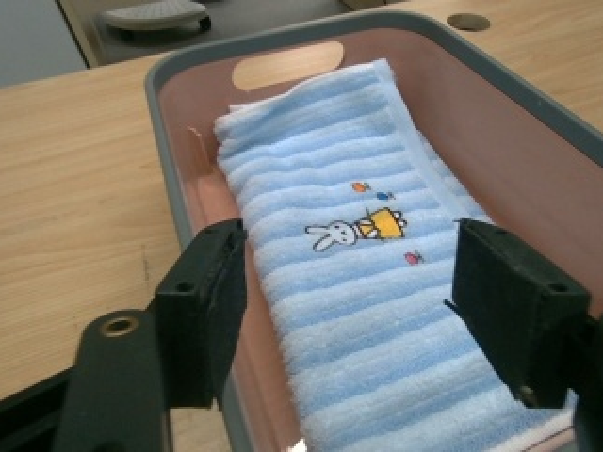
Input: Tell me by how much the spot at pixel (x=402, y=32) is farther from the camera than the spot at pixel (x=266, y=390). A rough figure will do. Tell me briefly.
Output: Close to 8 centimetres.
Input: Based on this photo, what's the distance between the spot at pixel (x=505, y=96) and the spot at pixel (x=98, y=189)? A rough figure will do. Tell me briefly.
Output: Around 28 centimetres.
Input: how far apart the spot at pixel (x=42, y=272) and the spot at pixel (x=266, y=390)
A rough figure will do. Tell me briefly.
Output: Roughly 16 centimetres in a straight line.
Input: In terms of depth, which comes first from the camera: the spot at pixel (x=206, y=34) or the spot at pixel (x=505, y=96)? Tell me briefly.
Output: The spot at pixel (x=505, y=96) is nearer.
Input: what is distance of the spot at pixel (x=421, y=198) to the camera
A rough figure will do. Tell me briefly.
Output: Maybe 26 centimetres.
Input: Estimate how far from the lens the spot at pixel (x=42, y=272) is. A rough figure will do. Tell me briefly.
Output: Its depth is about 26 centimetres.
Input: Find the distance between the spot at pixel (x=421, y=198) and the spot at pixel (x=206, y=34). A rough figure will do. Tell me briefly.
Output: Somewhere around 173 centimetres.
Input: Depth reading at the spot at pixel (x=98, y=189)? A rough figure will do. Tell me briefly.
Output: Its depth is about 31 centimetres.
